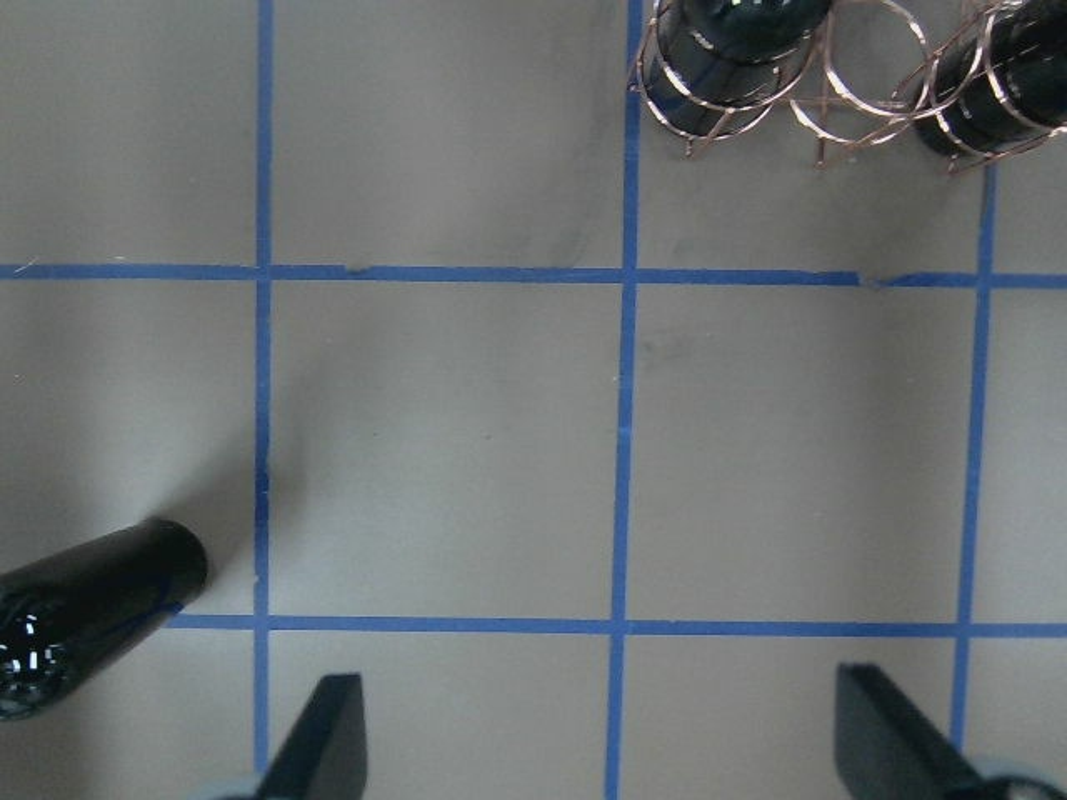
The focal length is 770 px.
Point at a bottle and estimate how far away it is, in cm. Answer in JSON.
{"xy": [84, 604], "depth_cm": 41.4}
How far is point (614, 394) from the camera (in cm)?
52.6
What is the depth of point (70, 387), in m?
0.523
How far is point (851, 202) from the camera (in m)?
0.519
